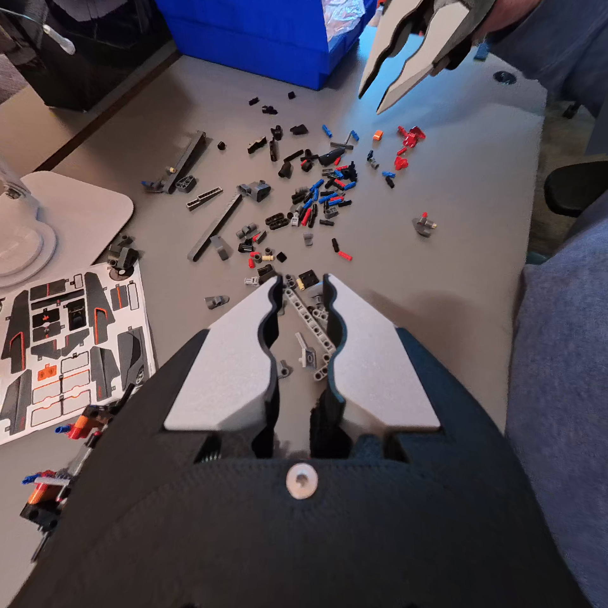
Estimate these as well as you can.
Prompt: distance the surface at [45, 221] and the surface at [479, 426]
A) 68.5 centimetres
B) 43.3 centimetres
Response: B

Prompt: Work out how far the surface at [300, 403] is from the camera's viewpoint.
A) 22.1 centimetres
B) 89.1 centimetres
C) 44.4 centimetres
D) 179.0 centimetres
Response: A

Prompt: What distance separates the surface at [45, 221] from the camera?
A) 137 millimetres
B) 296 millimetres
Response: B

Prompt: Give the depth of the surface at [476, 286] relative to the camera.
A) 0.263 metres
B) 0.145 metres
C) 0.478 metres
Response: A

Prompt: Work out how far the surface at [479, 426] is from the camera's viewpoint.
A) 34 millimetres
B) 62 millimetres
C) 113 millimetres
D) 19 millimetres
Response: B

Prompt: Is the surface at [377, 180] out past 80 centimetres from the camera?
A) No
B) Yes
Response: A

